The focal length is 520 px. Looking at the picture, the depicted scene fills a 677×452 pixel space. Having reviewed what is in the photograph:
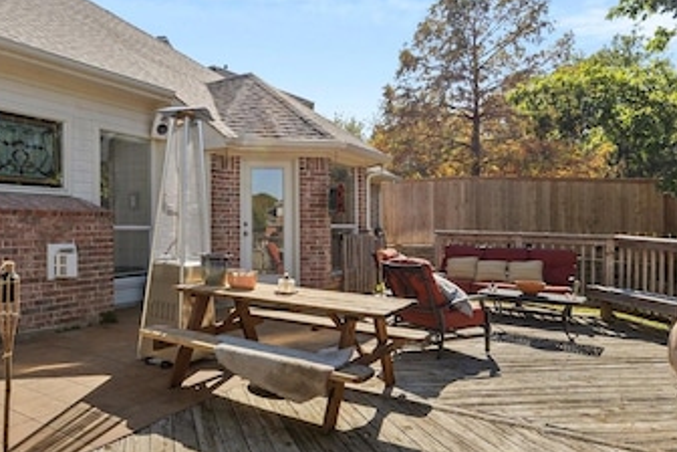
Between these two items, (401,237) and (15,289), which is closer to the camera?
(15,289)

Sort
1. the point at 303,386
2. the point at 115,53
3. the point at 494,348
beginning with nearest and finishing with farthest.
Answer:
the point at 303,386 → the point at 494,348 → the point at 115,53

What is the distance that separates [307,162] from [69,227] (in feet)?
14.9

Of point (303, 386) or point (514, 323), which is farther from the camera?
point (514, 323)

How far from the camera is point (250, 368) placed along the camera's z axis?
345 centimetres

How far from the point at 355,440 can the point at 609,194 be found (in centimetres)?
1026

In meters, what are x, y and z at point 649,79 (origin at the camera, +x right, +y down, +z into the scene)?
(6.44, -3.16, 12.88)

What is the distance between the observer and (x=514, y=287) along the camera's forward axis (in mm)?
7764

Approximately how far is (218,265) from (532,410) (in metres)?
2.84

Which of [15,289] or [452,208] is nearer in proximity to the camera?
[15,289]

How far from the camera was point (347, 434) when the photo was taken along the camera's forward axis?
11.9ft

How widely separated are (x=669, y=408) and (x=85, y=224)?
6057 mm

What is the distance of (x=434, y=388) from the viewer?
4.85 metres

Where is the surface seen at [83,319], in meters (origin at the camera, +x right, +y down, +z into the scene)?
(-3.24, 1.19, 6.00)

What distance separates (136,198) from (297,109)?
3.96m

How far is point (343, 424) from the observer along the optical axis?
12.4 ft

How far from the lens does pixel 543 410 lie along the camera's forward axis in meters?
4.46

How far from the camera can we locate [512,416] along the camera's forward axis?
168 inches

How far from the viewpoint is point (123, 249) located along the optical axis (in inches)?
311

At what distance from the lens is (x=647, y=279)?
27.3 ft

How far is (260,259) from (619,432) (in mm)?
5947

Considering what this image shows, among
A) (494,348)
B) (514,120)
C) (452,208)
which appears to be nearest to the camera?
(494,348)

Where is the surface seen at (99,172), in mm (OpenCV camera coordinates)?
(-3502, -780, 6968)
